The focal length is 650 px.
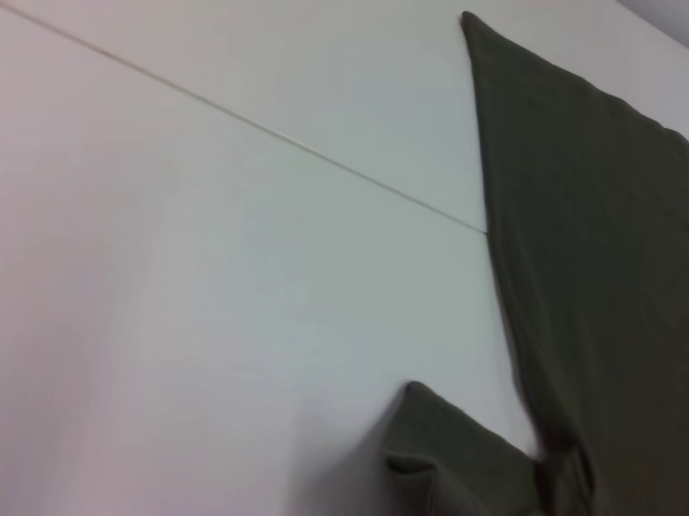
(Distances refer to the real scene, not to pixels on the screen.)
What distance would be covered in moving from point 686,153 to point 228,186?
519mm

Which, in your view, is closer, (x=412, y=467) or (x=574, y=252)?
(x=412, y=467)

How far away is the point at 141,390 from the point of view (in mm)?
234

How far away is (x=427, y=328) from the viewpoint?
1.069 ft

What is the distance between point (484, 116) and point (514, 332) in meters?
0.196

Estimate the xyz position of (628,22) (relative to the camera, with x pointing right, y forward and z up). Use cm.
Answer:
(36.4, 82.9, 30.2)

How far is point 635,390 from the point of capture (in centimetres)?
37.9

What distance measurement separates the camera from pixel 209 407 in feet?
0.797

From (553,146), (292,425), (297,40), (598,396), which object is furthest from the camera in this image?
(553,146)

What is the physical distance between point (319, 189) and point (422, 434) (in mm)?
138

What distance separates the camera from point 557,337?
0.373 m

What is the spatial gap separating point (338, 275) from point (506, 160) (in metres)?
0.205

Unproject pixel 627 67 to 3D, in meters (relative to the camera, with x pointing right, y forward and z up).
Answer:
(0.317, 0.724, 0.214)

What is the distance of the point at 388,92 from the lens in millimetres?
441

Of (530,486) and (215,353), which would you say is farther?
(530,486)

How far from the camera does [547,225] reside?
0.440m

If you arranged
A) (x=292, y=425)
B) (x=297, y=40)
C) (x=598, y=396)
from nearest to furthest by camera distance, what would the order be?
(x=292, y=425) < (x=598, y=396) < (x=297, y=40)

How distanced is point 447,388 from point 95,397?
0.158m

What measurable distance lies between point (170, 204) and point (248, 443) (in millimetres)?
112

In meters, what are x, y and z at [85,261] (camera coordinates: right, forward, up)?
(-0.097, 0.253, 0.000)

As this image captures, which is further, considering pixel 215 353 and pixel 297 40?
pixel 297 40

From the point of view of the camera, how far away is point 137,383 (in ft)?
0.771

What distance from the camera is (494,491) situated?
28.9cm
